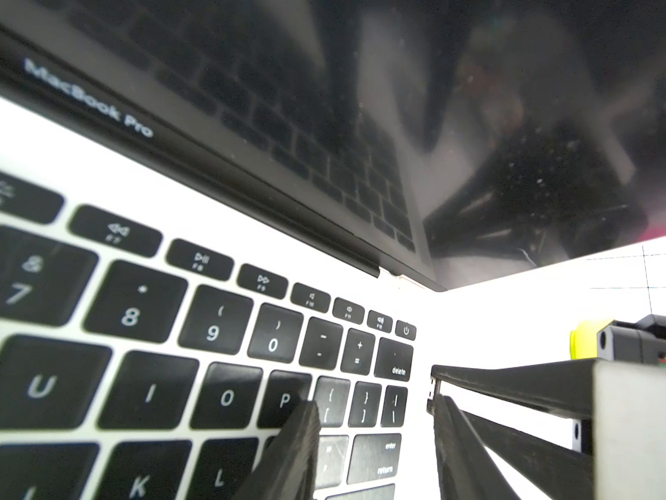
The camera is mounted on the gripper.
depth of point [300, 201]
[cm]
approx. 9.2 centimeters
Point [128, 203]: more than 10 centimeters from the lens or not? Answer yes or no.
no
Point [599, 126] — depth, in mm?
approx. 56 millimeters
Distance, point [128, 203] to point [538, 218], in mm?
approx. 118 millimeters
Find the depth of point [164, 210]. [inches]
approx. 3.1 inches
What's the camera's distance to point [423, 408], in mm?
approx. 144 millimeters
